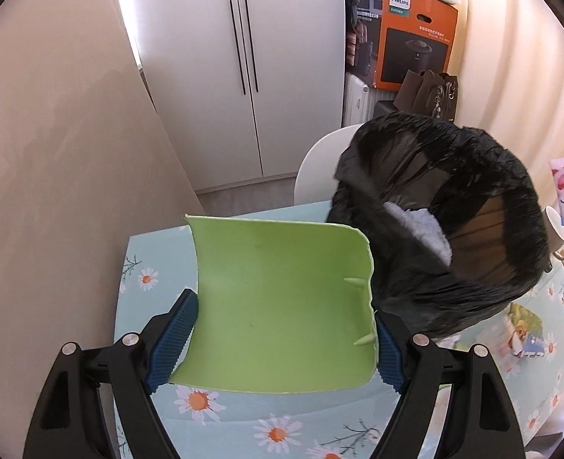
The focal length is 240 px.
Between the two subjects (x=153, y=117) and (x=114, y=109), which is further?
(x=153, y=117)

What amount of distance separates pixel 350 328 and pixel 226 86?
3.898ft

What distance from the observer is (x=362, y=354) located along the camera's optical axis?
0.276 feet

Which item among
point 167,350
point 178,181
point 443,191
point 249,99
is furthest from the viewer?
point 249,99

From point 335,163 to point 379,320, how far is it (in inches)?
16.15

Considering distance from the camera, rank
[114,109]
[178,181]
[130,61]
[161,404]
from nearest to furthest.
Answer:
[161,404], [114,109], [130,61], [178,181]

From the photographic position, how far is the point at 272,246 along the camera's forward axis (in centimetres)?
10.6

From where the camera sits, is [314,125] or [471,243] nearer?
[471,243]

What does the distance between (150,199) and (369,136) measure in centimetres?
54.8

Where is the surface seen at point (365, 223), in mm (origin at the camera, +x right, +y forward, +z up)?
(57, 155, 4)

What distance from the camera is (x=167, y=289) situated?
31.5 cm

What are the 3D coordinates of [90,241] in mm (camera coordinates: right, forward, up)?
(-316, 296, -19)

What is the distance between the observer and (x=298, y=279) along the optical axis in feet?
0.34

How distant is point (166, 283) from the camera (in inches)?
12.66

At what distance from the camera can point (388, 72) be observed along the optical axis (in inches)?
30.69

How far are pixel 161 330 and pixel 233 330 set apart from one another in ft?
0.12

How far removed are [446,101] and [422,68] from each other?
21.5 cm

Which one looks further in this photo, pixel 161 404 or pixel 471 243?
pixel 471 243

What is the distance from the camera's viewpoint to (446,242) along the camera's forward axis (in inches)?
11.66

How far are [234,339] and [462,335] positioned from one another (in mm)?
334

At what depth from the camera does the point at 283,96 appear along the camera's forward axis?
3.537ft

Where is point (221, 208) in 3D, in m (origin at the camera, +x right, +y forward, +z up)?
(-0.370, 1.423, 0.130)

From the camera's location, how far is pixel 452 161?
0.838 ft
